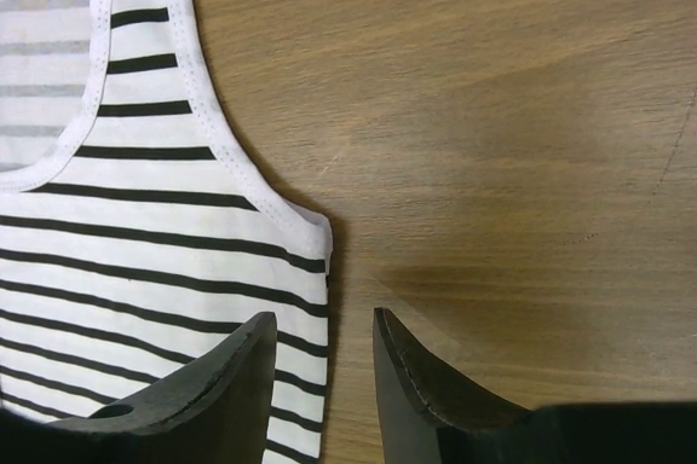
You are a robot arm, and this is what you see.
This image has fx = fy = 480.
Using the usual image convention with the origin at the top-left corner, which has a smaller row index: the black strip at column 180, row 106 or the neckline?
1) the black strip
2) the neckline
1

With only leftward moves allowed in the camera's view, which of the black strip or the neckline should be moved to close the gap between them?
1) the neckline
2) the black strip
2

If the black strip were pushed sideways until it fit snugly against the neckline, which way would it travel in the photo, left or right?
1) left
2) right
1

